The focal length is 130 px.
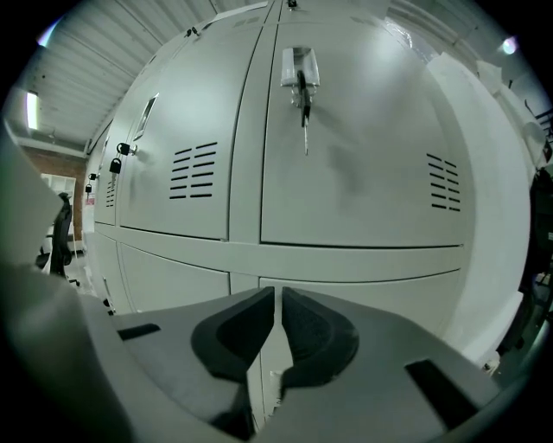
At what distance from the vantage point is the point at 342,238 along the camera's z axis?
10.4cm

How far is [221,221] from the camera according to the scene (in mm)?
119

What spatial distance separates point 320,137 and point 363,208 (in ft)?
0.24

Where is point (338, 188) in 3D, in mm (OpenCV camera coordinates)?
(51, -29, 103)

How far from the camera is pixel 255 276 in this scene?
11.6cm

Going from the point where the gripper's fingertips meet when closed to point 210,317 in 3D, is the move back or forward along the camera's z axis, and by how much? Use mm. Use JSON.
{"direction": "back", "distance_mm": 55}

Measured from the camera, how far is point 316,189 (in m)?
0.10

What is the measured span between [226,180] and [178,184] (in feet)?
0.22

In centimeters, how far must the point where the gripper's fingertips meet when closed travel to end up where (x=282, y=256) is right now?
2.7

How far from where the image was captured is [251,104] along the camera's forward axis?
0.11 metres

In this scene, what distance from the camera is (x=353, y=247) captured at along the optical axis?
10.2cm

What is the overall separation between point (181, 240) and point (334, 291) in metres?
0.17

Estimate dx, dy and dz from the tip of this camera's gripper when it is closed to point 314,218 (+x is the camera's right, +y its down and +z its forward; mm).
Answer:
(37, -57, 0)

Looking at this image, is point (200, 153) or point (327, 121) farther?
point (200, 153)

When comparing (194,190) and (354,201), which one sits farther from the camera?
(194,190)

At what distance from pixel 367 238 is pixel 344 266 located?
0.104 ft

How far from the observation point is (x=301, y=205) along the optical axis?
0.353 ft

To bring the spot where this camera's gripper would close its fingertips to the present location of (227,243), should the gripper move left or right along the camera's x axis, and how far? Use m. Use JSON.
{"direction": "left", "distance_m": 0.041}

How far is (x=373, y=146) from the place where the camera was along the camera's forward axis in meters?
0.10

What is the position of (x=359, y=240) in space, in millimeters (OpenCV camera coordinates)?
(71, 15, 101)

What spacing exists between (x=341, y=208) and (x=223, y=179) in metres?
0.11

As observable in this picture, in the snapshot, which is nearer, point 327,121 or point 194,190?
point 327,121

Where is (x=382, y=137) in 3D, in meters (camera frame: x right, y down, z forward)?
(0.101, -0.083, 0.093)

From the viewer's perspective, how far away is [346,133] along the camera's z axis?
9.9 centimetres

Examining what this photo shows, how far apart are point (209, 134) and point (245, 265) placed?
14.5 cm
